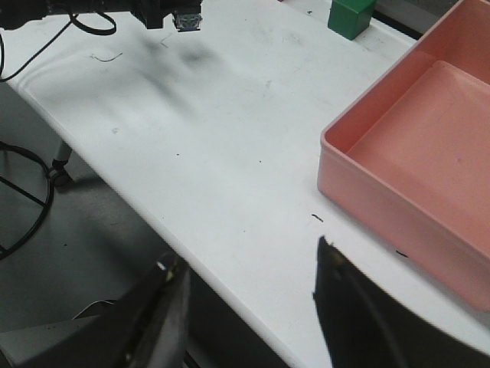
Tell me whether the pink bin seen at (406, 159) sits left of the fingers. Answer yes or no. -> no
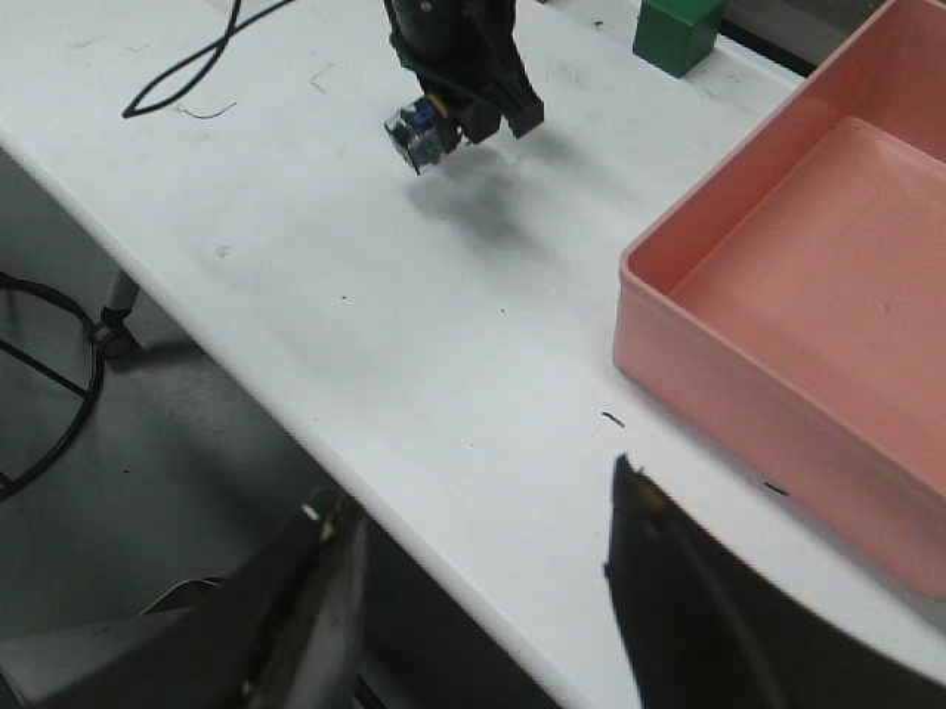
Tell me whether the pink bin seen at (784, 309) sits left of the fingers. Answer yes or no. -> no
